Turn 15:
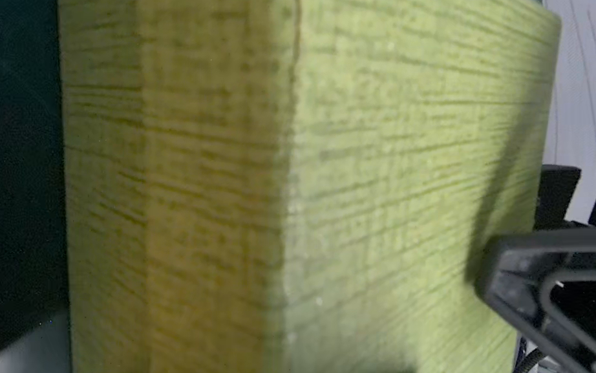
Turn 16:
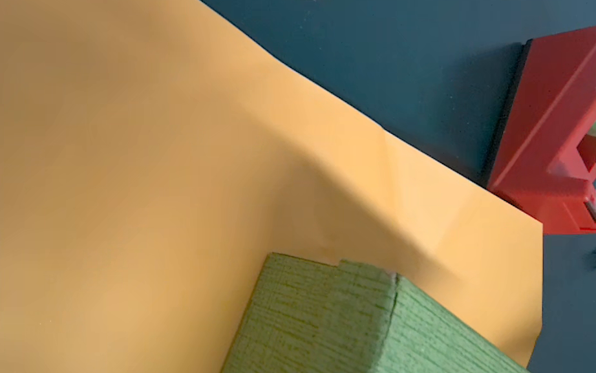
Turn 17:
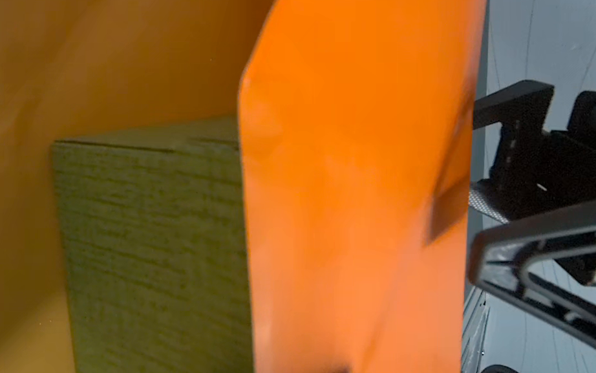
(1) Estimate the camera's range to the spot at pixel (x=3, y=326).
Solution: 10.1 cm
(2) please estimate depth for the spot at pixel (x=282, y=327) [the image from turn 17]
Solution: 7.5 cm
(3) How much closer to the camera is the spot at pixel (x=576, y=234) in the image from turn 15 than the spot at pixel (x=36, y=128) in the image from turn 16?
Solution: 2.7 cm
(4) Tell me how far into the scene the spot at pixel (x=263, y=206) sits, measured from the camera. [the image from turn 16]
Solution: 20.7 cm
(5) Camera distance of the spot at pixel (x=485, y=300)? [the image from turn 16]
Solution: 30.4 cm
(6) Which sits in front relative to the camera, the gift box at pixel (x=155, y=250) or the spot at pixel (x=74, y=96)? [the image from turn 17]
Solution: The gift box at pixel (x=155, y=250)
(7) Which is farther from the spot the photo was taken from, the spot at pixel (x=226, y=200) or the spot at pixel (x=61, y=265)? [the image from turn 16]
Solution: The spot at pixel (x=226, y=200)
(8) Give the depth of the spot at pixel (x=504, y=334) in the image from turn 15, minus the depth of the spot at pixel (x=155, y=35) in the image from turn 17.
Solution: 3.2 cm
